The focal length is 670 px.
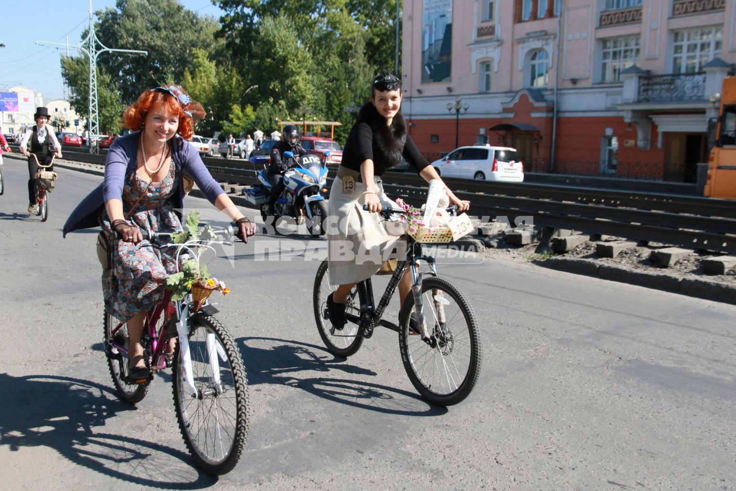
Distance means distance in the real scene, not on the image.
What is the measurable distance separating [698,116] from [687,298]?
2720cm

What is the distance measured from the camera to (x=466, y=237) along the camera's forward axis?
10610mm

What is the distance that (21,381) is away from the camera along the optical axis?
14.3 ft

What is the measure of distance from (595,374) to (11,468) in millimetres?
3596

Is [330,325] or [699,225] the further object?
[699,225]

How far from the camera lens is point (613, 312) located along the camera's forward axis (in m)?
6.47

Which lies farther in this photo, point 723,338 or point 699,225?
point 699,225

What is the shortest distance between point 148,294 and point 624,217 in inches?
339

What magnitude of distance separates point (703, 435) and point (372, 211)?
2203 mm

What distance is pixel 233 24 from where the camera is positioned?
2278 inches

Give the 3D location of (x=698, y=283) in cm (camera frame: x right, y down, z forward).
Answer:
(359, 41, 741)

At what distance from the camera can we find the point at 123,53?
245 feet

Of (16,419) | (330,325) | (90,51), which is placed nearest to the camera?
(16,419)

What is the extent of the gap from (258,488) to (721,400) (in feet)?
9.73

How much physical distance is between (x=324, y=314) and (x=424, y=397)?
113cm

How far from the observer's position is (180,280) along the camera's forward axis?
3.20 m

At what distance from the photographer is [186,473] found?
3.24m

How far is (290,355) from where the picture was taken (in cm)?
502

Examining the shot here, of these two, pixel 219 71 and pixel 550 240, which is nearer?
pixel 550 240

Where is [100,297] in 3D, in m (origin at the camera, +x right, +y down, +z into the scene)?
(-2.63, 0.52, 6.58)

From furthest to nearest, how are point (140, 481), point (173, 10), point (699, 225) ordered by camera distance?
1. point (173, 10)
2. point (699, 225)
3. point (140, 481)

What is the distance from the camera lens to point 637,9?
33691 mm

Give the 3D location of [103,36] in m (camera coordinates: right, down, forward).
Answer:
(-29.92, -23.64, 75.20)
